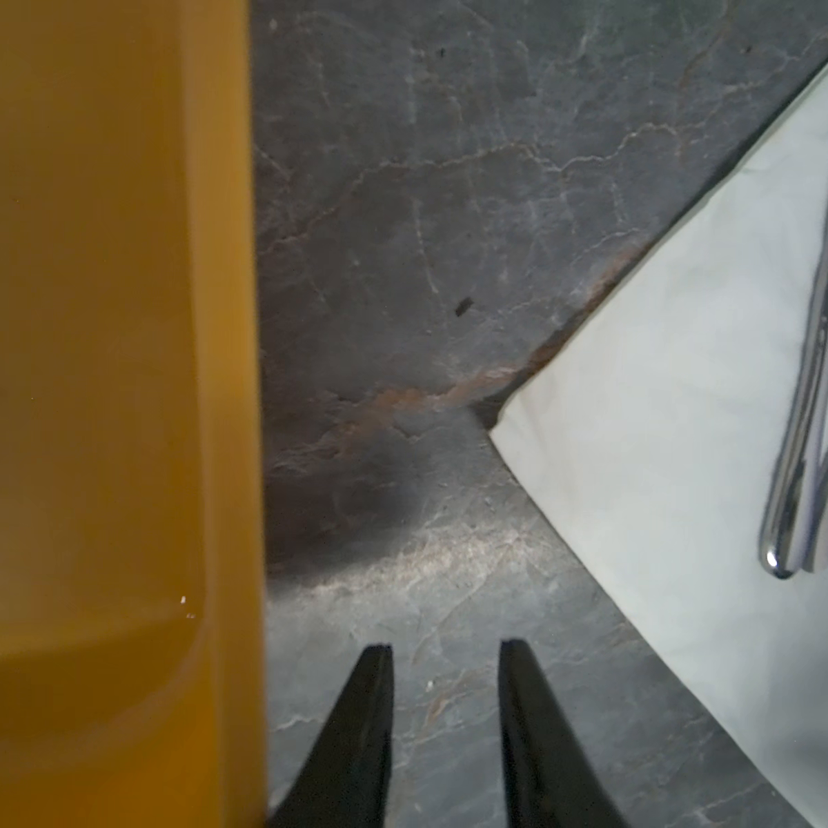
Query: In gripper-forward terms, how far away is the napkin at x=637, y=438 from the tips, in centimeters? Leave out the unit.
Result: 5.8
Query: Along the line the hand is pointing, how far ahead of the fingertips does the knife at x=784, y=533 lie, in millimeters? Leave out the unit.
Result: 62
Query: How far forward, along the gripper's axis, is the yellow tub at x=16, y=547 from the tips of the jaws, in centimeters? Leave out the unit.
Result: 1.8
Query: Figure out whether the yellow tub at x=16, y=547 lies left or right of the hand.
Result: left
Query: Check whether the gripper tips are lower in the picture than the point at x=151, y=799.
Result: no
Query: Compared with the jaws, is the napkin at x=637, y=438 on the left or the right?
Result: right
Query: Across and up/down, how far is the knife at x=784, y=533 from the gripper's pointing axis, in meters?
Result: 0.122 to the right, 0.021 down
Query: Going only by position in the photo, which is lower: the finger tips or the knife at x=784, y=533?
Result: the finger tips
